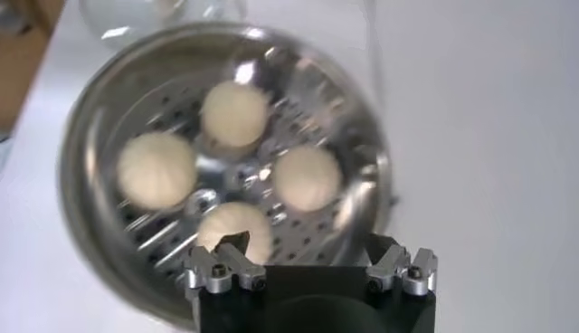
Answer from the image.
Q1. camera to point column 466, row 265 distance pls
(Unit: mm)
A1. 428 millimetres

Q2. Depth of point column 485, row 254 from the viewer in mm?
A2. 433 millimetres

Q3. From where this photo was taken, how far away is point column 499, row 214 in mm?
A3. 449 millimetres

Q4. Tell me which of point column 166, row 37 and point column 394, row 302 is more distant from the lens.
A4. point column 166, row 37

